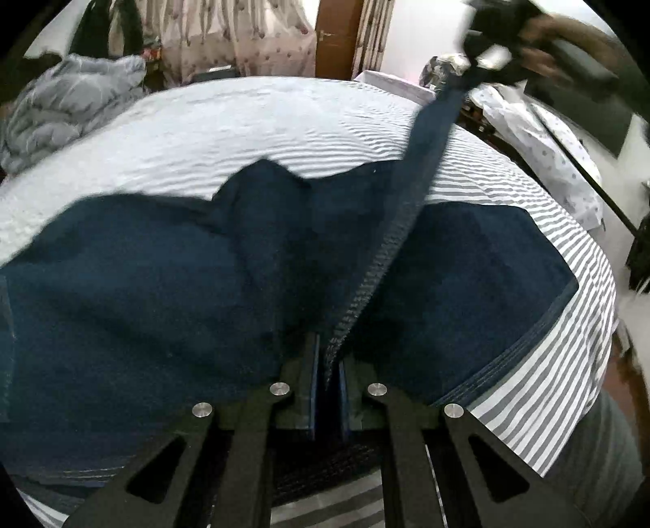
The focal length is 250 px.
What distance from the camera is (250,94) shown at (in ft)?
1.90

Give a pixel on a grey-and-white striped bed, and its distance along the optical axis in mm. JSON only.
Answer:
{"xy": [284, 113], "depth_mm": 444}

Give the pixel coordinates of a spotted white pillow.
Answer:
[536,150]

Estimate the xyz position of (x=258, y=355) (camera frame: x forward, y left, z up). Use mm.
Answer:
(126, 36, -44)

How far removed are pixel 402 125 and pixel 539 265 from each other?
462 millimetres

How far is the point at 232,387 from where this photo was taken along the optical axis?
11.5cm

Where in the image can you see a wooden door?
[341,37]

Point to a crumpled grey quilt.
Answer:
(68, 105)

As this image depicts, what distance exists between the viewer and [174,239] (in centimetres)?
16.4

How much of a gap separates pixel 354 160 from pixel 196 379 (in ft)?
1.04

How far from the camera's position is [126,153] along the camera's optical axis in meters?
0.28

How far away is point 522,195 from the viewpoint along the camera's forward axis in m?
0.42

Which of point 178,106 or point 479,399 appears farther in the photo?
point 178,106

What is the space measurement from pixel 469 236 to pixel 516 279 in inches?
2.96

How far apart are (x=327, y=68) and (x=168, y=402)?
3787 mm

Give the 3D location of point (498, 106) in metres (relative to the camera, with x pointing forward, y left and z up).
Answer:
(1.157, -1.237, 1.198)

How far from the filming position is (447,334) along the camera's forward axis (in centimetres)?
16.5

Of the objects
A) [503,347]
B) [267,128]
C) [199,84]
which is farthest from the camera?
[199,84]

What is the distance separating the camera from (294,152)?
310 millimetres

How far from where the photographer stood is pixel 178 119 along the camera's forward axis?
1.317ft

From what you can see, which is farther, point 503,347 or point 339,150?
point 339,150
